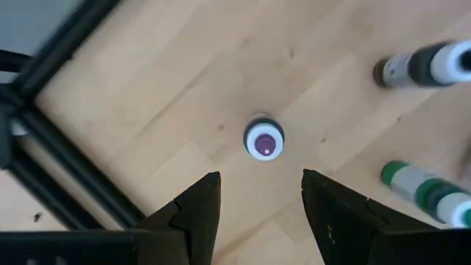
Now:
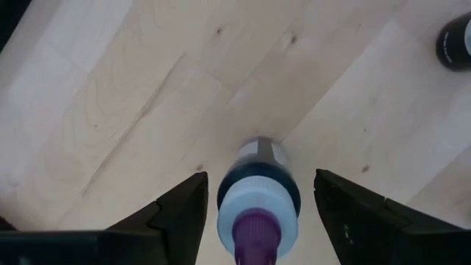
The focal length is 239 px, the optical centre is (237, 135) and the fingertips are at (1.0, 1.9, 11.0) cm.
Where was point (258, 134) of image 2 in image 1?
[261, 109]
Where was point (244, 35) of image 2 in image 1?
[261, 46]
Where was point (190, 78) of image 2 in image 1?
[223, 68]
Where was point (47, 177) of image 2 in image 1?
[113, 121]
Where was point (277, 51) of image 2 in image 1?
[280, 60]
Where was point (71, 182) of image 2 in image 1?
[130, 126]
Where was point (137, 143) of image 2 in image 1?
[182, 105]
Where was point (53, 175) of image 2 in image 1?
[118, 120]
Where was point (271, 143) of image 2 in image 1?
[269, 116]
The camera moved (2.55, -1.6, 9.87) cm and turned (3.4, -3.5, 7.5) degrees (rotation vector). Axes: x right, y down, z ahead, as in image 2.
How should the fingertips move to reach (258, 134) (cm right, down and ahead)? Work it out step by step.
In image 1: (261, 109)
Lens distortion: small
Without the rotation = (261, 109) rotated by (-3.4, 3.5, -7.5) degrees = (273, 119)
Shift in x = 273 - 258 = 15 px
Pixels from centre = 273 - 237 = 36 px
Depth = (focal length * move right - pixels from centre * move ahead) / shift = (239 * 2.55 - 36 * 9.87) / 15 = (609.45 - 355.32) / 15 = 254.13 / 15 = 16.9 cm
Right of the camera = (x - centre x) * depth / focal length = (258 - 237) * 16.9 / 239 = 1.5 cm
Down from the camera = (y - centre y) * depth / focal length = (134 - 135) * 16.9 / 239 = -0.1 cm
From the fingertips = (right, down, depth) - fingertips = (1.5, -0.1, 16.9) - (1.0, 1.9, 11.0) = (0.5, -2.0, 5.9) cm
Between the fingers? no
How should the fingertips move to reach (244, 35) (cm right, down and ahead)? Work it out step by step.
In image 1: (261, 46)
Lens distortion: small
Without the rotation = (261, 46) rotated by (-3.4, 3.5, -7.5) degrees = (264, 58)
Shift in y = 58 - 35 = 23 px
Pixels from centre = 58 - 135 = -77 px
Depth = (focal length * move down - pixels from centre * move ahead) / shift = (239 * (-1.6) - (-77) * 9.87) / 23 = (-382.4 - (-759.99)) / 23 = 377.59 / 23 = 16.4 cm
Right of the camera = (x - centre x) * depth / focal length = (244 - 237) * 16.4 / 239 = 0.5 cm
Down from the camera = (y - centre y) * depth / focal length = (35 - 135) * 16.4 / 239 = -6.9 cm
From the fingertips = (right, down, depth) - fingertips = (0.5, -6.9, 16.4) - (1.0, 1.9, 11.0) = (-0.5, -8.8, 5.4) cm
Between the fingers? no
